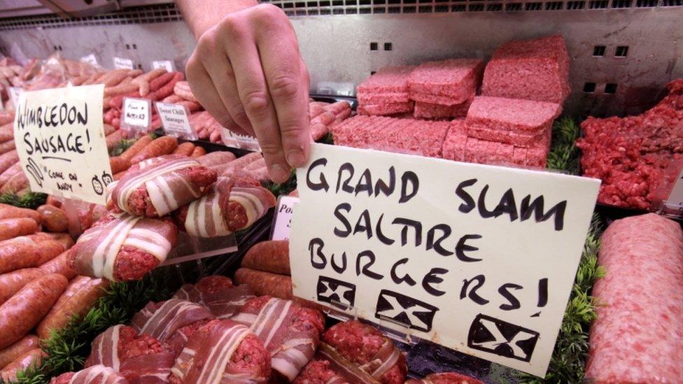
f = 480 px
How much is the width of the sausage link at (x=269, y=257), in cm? Around 3.1 cm, I'd say.
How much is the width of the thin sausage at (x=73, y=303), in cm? Around 2.9 cm, I'd say.
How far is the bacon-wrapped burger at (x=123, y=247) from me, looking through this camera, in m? I'd say 0.382 m.
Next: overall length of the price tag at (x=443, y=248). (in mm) 192 mm.
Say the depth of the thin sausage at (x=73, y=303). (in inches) About 17.7 in.
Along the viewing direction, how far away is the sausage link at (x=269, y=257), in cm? Maybe 47.3 cm.
